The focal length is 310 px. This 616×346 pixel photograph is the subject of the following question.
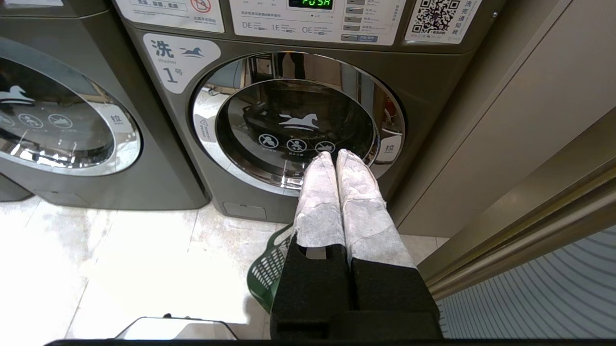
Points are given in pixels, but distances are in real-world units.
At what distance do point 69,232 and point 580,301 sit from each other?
4.975ft

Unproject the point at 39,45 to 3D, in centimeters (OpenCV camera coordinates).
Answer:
(-54.2, -25.3, 61.6)

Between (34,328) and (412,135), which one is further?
(34,328)

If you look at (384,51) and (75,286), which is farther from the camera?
(75,286)

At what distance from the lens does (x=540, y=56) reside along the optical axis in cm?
53.8

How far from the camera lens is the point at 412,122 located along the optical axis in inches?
28.70

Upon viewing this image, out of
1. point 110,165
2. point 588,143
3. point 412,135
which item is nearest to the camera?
point 588,143

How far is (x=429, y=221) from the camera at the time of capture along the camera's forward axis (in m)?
1.152

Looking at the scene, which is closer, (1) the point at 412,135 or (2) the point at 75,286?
(1) the point at 412,135

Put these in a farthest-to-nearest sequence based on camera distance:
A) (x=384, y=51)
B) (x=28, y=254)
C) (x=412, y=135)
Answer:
(x=28, y=254) → (x=412, y=135) → (x=384, y=51)

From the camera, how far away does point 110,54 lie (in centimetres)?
64.8

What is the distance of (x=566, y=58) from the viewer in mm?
538

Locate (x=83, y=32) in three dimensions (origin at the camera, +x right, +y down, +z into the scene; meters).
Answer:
(-0.439, -0.269, 0.596)

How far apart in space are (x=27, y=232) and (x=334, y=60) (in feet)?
4.530

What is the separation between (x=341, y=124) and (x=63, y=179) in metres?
0.978

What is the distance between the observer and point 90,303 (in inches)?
42.51

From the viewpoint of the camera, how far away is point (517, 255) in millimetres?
282

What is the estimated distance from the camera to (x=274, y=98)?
2.248ft

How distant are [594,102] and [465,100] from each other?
0.232m

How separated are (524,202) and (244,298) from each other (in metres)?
0.996

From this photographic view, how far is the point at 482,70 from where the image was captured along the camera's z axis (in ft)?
2.039

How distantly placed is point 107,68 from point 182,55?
0.208m

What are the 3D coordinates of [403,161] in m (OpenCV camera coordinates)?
(0.257, -0.031, 0.877)
